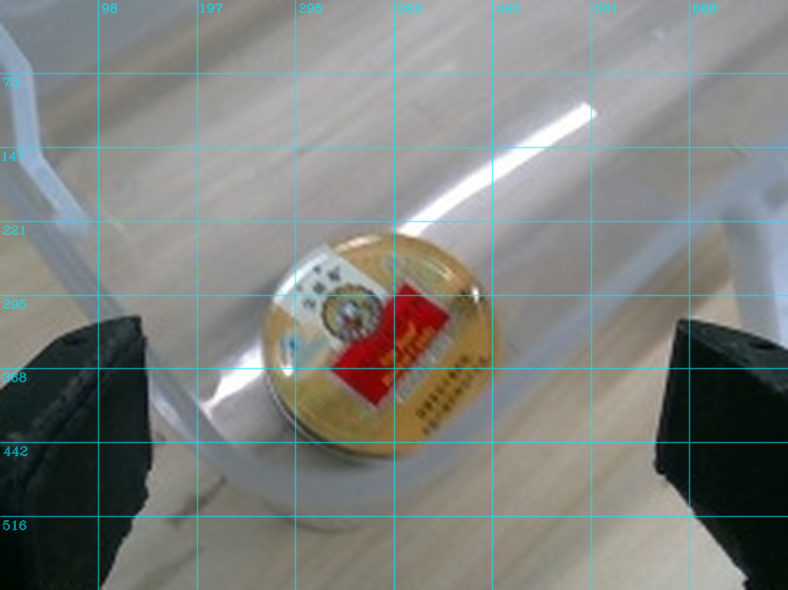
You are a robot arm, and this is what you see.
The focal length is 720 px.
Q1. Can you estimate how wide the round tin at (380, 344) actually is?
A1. 7.0cm

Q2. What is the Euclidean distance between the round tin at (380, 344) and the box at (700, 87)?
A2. 17.6cm

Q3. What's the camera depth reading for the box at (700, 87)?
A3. 28.1cm

